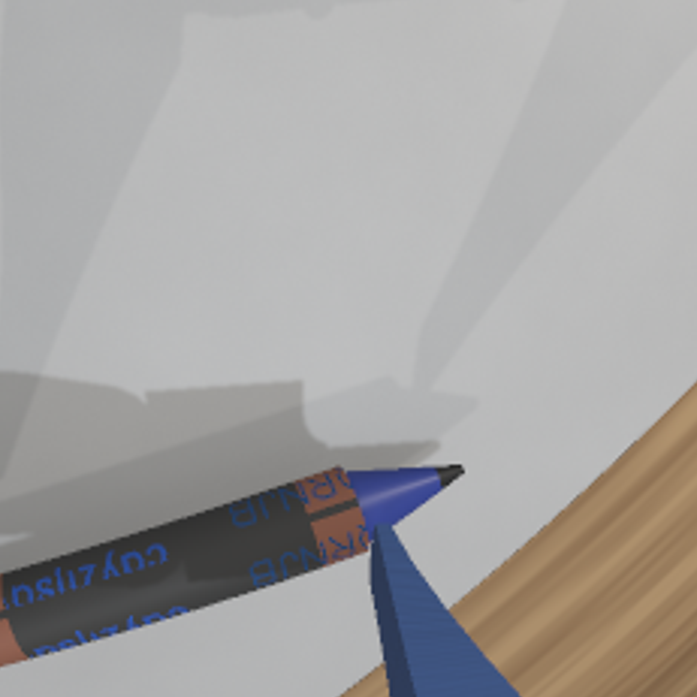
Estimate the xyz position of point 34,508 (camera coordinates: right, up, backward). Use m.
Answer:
(-0.059, -0.031, -0.151)

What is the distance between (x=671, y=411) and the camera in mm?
185

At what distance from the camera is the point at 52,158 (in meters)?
0.137

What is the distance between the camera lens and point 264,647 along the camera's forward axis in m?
0.171

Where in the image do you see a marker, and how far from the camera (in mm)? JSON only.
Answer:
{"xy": [176, 565], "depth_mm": 144}

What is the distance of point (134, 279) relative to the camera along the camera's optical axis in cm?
14.6

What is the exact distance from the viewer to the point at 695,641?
0.207 meters

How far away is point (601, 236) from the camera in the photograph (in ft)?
0.558

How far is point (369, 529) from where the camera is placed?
0.501ft

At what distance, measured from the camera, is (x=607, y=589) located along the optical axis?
19.3 centimetres
